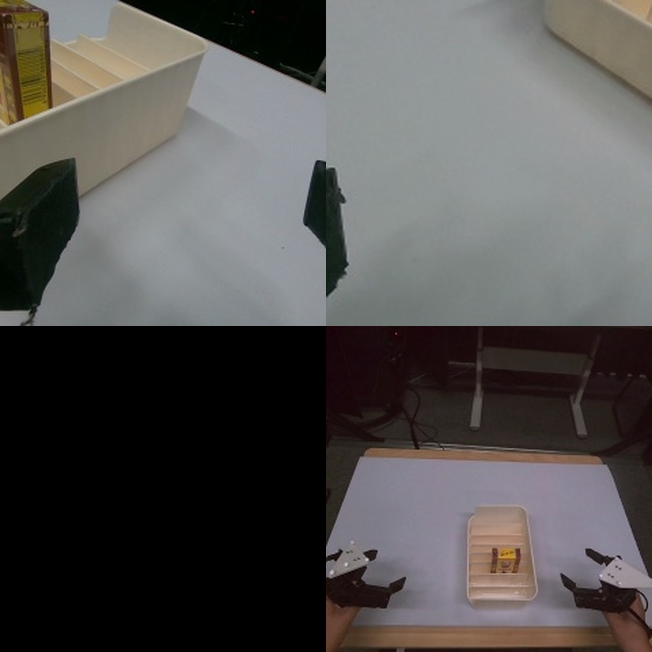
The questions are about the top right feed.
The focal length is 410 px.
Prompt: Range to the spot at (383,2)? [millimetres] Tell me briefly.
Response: From where the picture was taken, the spot at (383,2) is about 325 mm away.

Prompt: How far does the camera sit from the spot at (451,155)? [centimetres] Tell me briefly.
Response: The spot at (451,155) is at a depth of 23.1 cm.

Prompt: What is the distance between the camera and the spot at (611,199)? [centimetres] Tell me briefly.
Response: From where the picture was taken, the spot at (611,199) is about 21.6 cm away.

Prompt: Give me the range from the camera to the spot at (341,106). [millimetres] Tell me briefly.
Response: Measured from the camera, the spot at (341,106) is 252 mm away.

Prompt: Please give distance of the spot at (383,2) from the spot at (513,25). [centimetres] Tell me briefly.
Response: Going straight from the spot at (383,2) to the spot at (513,25) covers 10.4 cm.

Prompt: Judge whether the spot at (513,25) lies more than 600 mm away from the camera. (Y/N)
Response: N.

